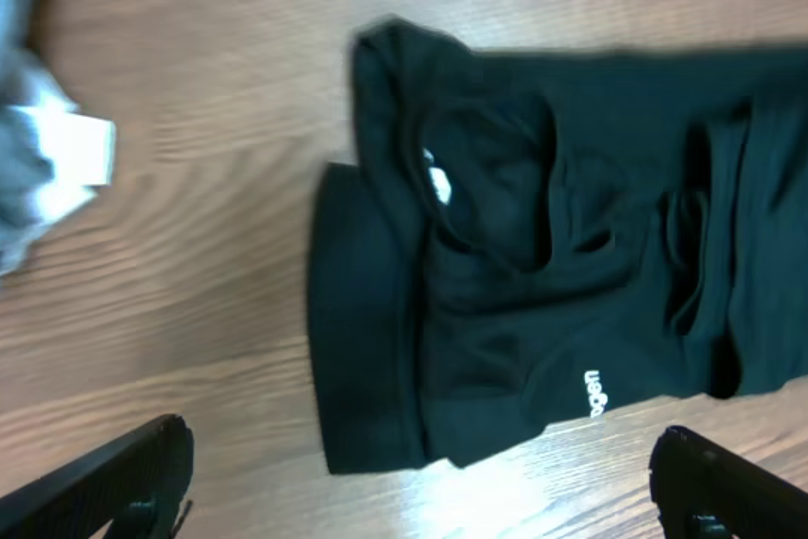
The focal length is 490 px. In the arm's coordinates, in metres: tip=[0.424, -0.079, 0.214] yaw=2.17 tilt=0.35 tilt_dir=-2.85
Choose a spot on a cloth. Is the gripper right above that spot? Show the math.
Cloth: at (608, 223)
Going straight down, the gripper lands at: (386, 283)
Gap right in the picture ~ 0.134 m
Gap up in the picture ~ 0.038 m
Picture right, in the arm's axes = (cos(yaw), sin(yaw)) = (cos(2.17), sin(2.17)) = (-0.564, 0.826)
Picture up, in the arm's axes = (-sin(yaw), cos(yaw)) = (-0.826, -0.564)
Move = gap right * picture right + gap up * picture up = 0.134 * (-0.564, 0.826) + 0.038 * (-0.826, -0.564) = (-0.107, 0.089) m
Goal = tip + move = (0.424, -0.079) + (-0.107, 0.089) = (0.317, 0.010) m
Distance to move = sqrt((-0.107)**2 + 0.089**2) = 0.139 m
Lined up (within 0.02 m)? 0.139 >= 0.02, so no
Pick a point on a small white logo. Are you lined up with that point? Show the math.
Small white logo: at (597, 397)
Going straight down, the gripper lands at: (386, 283)
Gap right in the picture ~ 0.142 m
Gap up in the picture ~ -0.079 m
Picture right, in the arm's axes = (cos(yaw), sin(yaw)) = (cos(2.17), sin(2.17)) = (-0.564, 0.826)
Picture up, in the arm's axes = (-sin(yaw), cos(yaw)) = (-0.826, -0.564)
Move = gap right * picture right + gap up * picture up = 0.142 * (-0.564, 0.826) + (-0.079) * (-0.826, -0.564) = (-0.015, 0.162) m
Goal = tip + move = (0.424, -0.079) + (-0.015, 0.162) = (0.409, 0.083) m
Distance to move = sqrt((-0.015)**2 + 0.162**2) = 0.163 m
Lined up (within 0.02 m)? 0.163 >= 0.02, so no
